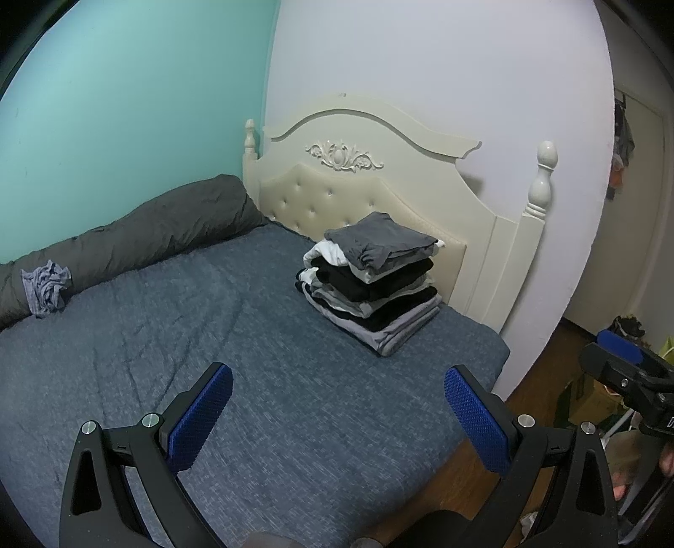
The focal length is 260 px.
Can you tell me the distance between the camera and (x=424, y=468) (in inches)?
15.05

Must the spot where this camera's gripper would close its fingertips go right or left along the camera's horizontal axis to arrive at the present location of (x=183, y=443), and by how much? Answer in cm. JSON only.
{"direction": "left", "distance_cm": 5.2}

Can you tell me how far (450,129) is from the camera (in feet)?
2.184

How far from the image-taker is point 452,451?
16.61 inches

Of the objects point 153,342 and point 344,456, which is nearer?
point 344,456

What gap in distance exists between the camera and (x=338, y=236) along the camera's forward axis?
1.979 ft

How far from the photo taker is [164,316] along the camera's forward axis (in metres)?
0.673

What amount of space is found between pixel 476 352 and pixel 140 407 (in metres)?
0.833

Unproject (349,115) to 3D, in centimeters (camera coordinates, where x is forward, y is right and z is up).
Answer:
(78.4, 4.0, 60.9)

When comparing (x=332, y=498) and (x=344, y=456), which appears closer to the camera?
(x=332, y=498)

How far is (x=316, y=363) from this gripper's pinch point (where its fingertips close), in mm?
496

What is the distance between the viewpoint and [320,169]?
3.185 ft

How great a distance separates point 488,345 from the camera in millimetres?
628

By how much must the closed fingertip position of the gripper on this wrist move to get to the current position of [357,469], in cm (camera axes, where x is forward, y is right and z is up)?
(24.5, 3.4, -28.8)

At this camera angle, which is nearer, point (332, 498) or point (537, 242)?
point (332, 498)

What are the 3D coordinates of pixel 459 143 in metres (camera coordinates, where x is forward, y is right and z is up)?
(0.579, 0.332, 0.390)

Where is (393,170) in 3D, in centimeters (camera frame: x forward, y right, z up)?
(77.0, 17.7, 37.5)

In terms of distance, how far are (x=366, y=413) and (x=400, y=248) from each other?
34.3cm

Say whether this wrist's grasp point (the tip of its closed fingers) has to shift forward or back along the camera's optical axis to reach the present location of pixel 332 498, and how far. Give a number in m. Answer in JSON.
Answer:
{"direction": "forward", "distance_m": 0.195}

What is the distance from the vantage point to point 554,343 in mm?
1298

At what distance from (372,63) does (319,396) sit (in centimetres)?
112.5

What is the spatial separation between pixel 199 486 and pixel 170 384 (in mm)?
260

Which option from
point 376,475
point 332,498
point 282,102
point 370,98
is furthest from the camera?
point 282,102

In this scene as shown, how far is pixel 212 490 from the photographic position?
30.8 cm

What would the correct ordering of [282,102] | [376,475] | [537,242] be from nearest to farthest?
[376,475]
[537,242]
[282,102]

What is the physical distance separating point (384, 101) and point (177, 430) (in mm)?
903

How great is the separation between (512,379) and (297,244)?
104.4cm
